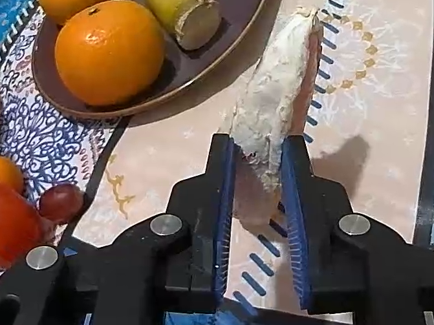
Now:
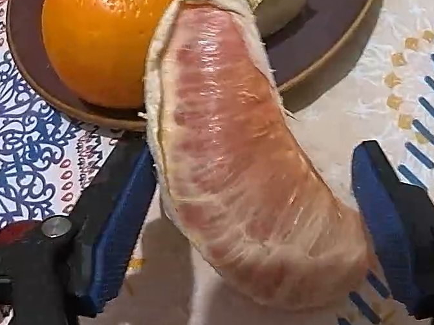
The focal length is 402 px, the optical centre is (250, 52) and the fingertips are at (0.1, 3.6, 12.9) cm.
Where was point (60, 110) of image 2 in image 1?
[76, 119]
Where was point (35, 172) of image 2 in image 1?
[63, 162]
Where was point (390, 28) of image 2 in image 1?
[284, 24]
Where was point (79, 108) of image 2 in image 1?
[87, 113]
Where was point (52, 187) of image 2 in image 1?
[75, 167]
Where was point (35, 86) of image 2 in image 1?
[57, 107]
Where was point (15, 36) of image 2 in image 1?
[40, 82]
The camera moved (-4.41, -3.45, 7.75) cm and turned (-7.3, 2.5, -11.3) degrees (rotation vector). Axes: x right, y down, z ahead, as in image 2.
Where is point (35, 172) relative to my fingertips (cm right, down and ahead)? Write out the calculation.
Match in image 1: (63, 162)
Lens distortion: large, but it mostly cancels out here
Corrected for the turn = (63, 162) rotated by (7.3, -2.5, 11.3) degrees = (32, 71)
Shift in y = 71 - 172 = -101 px
Pixels from centre = 71 - 52 = 19 px
Depth = (focal length · move down - pixels from centre · move ahead) / shift = (402 · (-3.45) - 19 · 7.75) / (-101) = (-1386.9 - 147.25) / (-101) = -1534.15 / (-101) = 15.2 cm
Right of the camera ≈ -9.4 cm
Down from the camera ≈ 5.3 cm
From the fingertips = (right, down, depth) - fingertips = (-9.4, 5.3, 15.2) - (0.1, 3.6, 12.9) = (-9.5, 1.7, 2.3) cm
Between the fingers? no
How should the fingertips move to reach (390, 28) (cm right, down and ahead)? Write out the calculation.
Match in image 1: (284, 24)
Lens distortion: small
Corrected for the turn = (284, 24) rotated by (7.3, -2.5, 11.3) degrees = (277, -22)
Shift in x = 277 - 390 = -113 px
Pixels from centre = 277 - 250 = 27 px
Depth = (focal length · move right - pixels from centre · move ahead) / shift = (402 · (-4.41) - 27 · 7.75) / (-113) = (-1772.82 - 209.25) / (-113) = -1982.07 / (-113) = 17.5 cm
Right of the camera ≈ 6.4 cm
Down from the camera ≈ -1.1 cm
From the fingertips = (right, down, depth) - fingertips = (6.4, -1.1, 17.5) - (0.1, 3.6, 12.9) = (6.3, -4.7, 4.6) cm
Between the fingers? no
